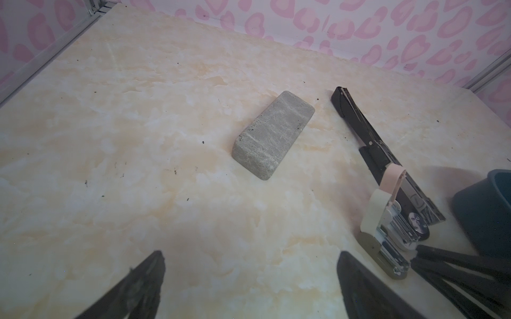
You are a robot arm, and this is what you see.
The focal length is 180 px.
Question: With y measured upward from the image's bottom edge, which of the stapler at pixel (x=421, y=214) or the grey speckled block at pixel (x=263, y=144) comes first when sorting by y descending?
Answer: the grey speckled block

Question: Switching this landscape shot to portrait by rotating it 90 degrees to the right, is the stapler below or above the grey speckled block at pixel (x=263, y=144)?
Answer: below

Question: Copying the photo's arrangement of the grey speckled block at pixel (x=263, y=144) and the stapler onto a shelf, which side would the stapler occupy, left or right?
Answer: right

